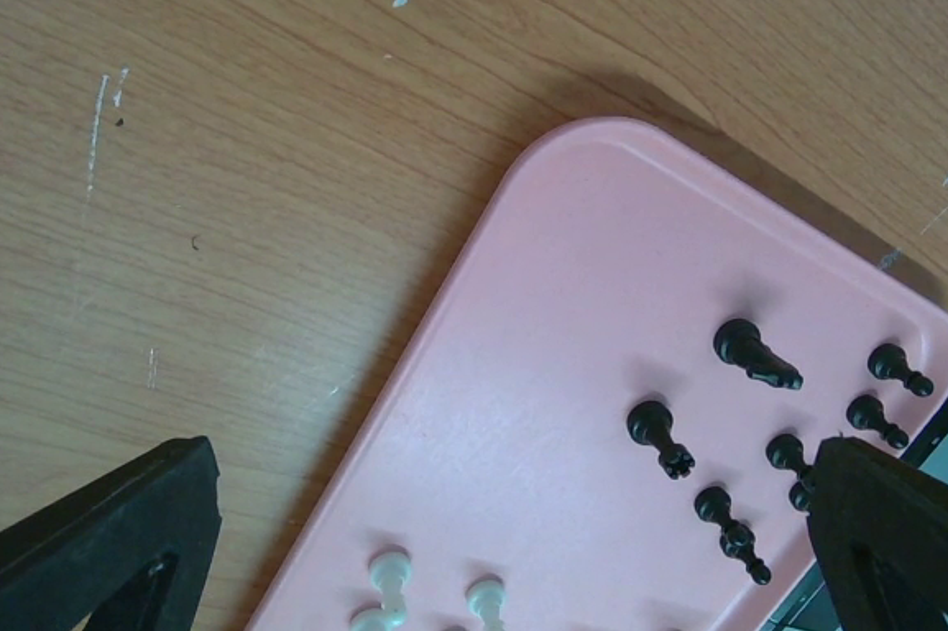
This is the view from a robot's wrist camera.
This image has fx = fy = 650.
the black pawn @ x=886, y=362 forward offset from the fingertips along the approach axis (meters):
0.144
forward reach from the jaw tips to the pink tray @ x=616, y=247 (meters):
0.121
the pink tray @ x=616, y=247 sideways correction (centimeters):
3.4 to the right
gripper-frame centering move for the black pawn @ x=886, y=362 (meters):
0.151 to the right; 0.080 down
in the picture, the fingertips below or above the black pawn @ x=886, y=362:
below
